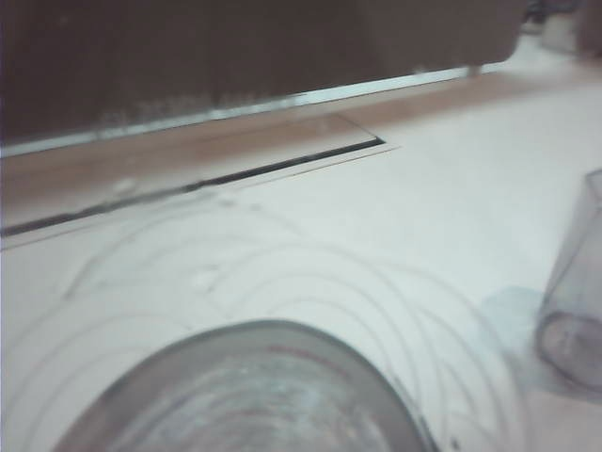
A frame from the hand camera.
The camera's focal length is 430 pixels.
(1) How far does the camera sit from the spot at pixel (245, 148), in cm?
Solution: The spot at pixel (245, 148) sits about 45.2 cm away.
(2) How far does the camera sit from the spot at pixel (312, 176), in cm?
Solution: The spot at pixel (312, 176) sits about 41.1 cm away.
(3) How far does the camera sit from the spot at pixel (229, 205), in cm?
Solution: The spot at pixel (229, 205) sits about 36.2 cm away.
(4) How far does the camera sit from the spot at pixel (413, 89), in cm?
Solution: The spot at pixel (413, 89) sits about 63.8 cm away.
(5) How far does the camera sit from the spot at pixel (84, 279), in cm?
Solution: The spot at pixel (84, 279) sits about 28.2 cm away.
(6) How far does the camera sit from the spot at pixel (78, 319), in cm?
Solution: The spot at pixel (78, 319) sits about 25.5 cm away.
